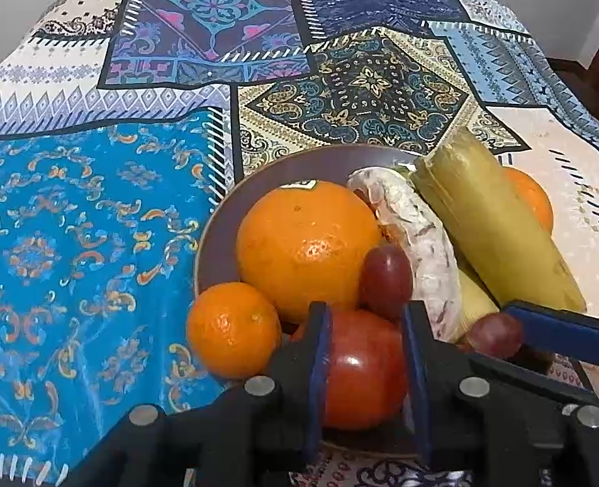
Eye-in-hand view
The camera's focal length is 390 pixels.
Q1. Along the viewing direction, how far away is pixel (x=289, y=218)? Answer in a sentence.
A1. I'd estimate 15.9 cm.

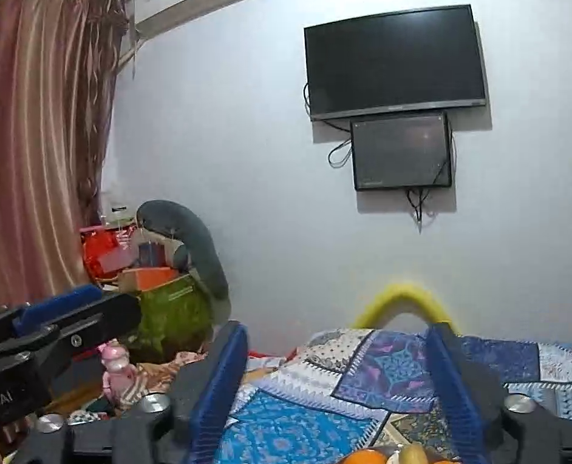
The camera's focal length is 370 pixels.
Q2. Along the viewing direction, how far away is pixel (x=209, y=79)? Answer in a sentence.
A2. I'd estimate 182.9 cm.

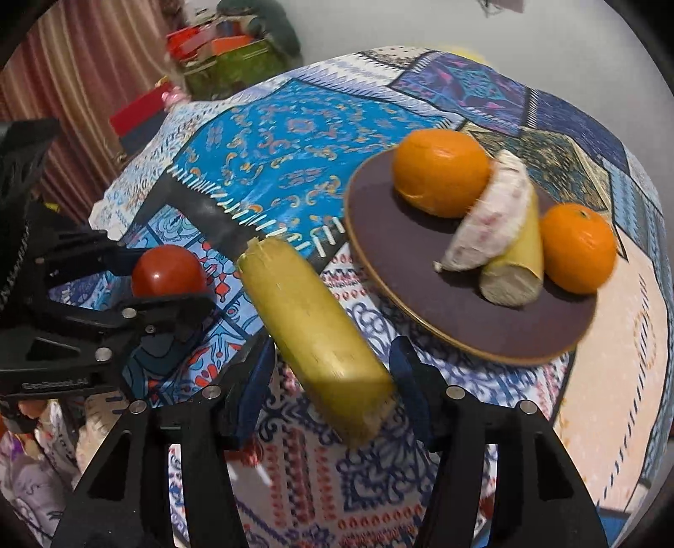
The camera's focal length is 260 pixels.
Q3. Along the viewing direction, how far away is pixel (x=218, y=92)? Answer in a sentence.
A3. I'd estimate 103.4 cm.

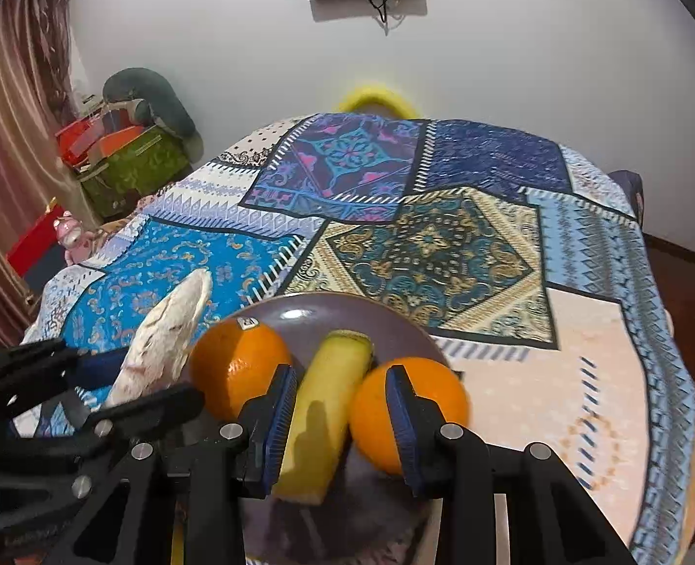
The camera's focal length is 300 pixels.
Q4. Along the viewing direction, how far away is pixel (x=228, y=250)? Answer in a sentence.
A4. I'd estimate 32.1 cm.

